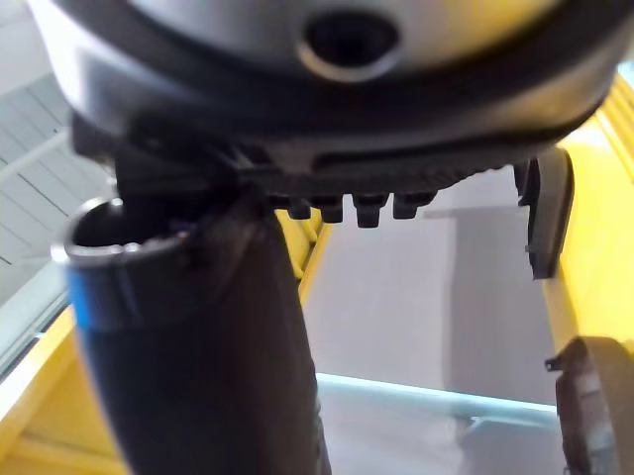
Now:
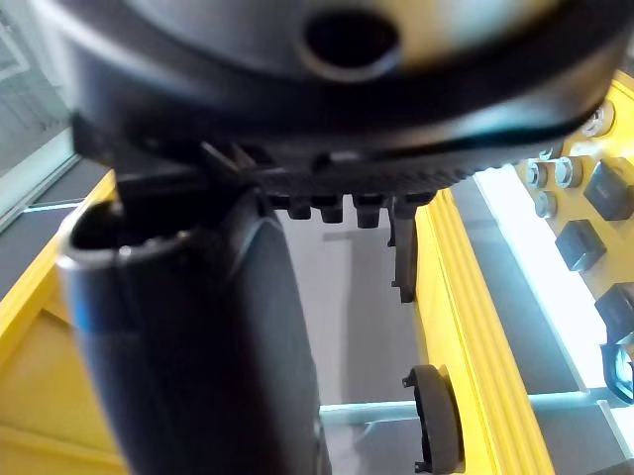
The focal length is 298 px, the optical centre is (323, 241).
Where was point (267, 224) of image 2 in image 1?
on the gripper
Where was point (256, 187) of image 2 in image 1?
on the gripper
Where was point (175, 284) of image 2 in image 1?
on the gripper
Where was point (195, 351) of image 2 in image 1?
on the gripper
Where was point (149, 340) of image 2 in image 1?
on the gripper
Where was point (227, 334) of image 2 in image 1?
on the gripper
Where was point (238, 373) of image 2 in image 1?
on the gripper
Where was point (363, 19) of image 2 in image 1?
on the gripper
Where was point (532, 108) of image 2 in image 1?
moved
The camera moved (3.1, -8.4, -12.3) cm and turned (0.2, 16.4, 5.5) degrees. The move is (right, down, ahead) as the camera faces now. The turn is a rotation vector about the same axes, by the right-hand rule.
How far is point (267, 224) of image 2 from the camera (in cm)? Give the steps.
Match in image 1: it moves with the camera, so can't triangulate
Estimated depth: about 5.8 cm
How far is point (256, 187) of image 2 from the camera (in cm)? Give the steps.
Match in image 1: it moves with the camera, so can't triangulate
Estimated depth: about 5.9 cm
